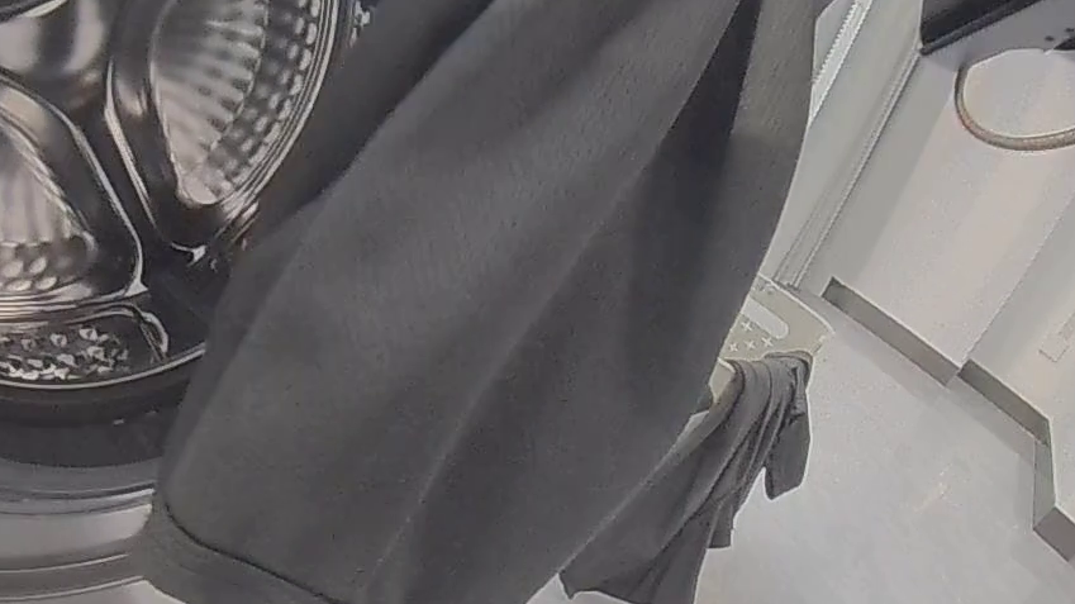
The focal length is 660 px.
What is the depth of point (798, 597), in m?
0.914
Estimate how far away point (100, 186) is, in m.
0.488
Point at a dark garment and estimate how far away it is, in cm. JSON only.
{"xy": [651, 551], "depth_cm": 70.3}
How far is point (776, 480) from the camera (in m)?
0.755
